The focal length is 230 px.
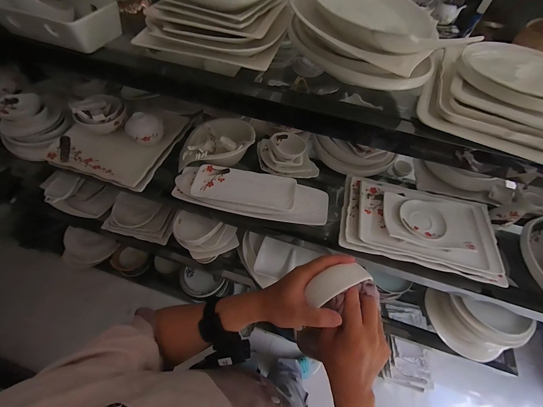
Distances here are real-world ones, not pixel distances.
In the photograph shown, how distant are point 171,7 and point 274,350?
5.299ft

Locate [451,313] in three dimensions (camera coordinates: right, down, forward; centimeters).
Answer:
(64.2, 39.4, 81.5)

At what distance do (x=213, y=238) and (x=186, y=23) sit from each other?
633 millimetres

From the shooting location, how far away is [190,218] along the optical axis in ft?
2.842

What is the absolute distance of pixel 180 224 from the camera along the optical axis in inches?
33.48

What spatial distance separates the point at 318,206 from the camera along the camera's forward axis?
2.268 ft

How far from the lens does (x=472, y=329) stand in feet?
2.567

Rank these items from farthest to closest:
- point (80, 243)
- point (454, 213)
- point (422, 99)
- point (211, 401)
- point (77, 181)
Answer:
1. point (80, 243)
2. point (77, 181)
3. point (454, 213)
4. point (422, 99)
5. point (211, 401)

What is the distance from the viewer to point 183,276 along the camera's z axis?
1256mm

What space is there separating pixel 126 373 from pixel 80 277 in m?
1.814

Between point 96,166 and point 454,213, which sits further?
point 96,166

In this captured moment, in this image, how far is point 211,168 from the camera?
0.714 meters

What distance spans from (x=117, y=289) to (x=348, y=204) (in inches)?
70.36

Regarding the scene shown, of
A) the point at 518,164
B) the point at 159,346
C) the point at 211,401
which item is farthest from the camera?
the point at 518,164

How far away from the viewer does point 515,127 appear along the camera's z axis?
358 mm

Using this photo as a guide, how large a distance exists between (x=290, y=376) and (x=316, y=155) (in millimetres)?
940

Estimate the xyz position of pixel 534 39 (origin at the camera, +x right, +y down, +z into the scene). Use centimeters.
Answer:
(57.6, -35.9, 50.0)

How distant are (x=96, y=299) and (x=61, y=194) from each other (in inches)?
41.11

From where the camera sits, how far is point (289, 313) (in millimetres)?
311

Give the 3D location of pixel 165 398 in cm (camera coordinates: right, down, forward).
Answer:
(-10.9, 20.1, 23.5)

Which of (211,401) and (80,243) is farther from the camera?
(80,243)

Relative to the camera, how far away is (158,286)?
1.674 metres

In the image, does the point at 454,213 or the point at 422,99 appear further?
the point at 454,213
